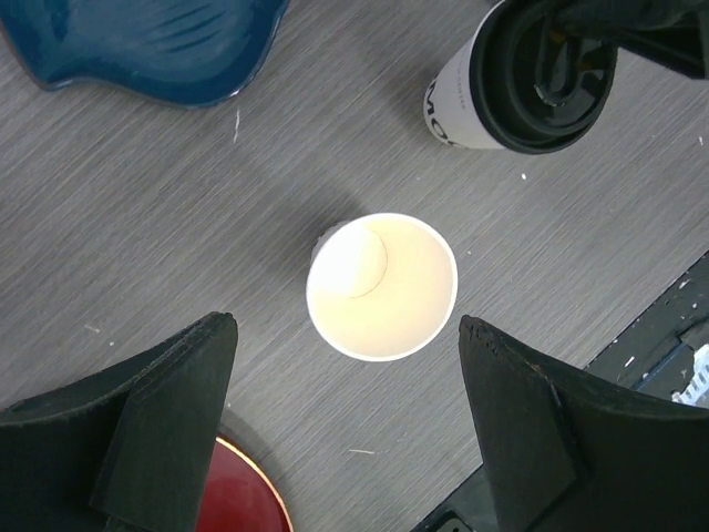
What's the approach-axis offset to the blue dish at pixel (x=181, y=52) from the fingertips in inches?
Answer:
8.6 inches
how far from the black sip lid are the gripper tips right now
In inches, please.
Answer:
6.6 inches
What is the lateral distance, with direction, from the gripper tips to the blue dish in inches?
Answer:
left: 4.4 inches
